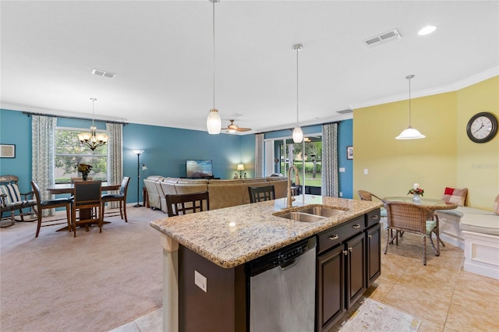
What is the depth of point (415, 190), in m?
3.413
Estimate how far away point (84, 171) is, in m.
4.398
